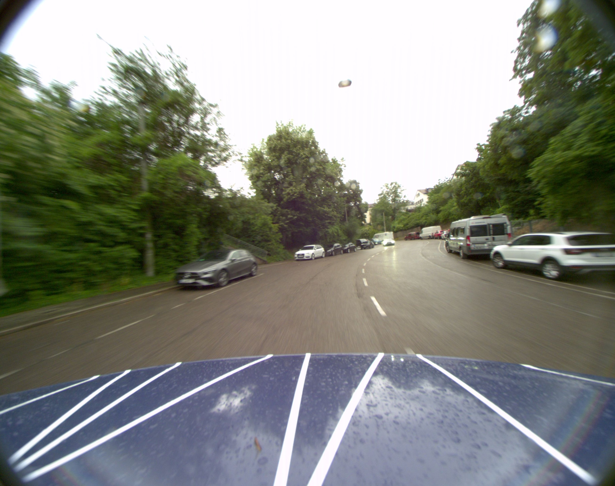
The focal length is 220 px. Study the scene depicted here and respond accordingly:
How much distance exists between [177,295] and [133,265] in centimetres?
325

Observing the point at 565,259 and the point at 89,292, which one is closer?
the point at 565,259

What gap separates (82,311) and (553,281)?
14.1 metres

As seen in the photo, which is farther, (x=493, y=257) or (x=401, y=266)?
(x=401, y=266)

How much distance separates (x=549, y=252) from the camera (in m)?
7.16

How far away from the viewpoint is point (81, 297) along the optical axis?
7009 millimetres

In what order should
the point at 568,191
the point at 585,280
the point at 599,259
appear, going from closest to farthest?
the point at 599,259 < the point at 585,280 < the point at 568,191

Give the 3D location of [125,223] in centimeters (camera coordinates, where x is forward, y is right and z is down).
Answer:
(845, -715, -85)

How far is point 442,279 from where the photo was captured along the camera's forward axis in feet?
28.0

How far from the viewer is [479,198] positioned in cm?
2558

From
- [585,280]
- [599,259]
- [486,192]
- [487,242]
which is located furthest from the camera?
[486,192]

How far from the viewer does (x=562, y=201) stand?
313 inches

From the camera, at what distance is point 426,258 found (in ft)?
52.2

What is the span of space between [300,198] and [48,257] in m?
18.8

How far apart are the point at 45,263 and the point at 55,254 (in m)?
0.88

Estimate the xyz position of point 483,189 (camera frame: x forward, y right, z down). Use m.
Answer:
(25.75, 20.90, -6.65)

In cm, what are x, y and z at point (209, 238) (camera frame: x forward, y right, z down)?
(1339, -617, -42)

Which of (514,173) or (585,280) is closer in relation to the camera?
(585,280)

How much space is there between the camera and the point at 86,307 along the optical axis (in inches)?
251

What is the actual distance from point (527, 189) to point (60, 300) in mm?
21855

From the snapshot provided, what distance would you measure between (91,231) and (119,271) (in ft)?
6.42

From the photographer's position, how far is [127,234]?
898 cm

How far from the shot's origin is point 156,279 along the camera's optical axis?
1019cm
